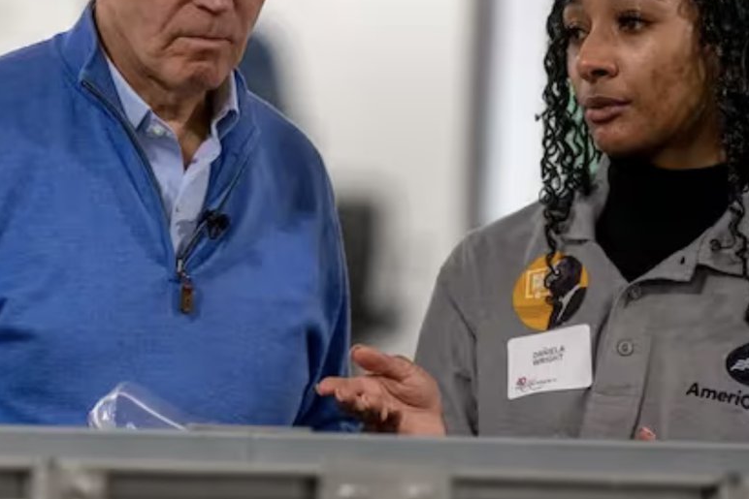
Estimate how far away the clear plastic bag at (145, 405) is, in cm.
382.6
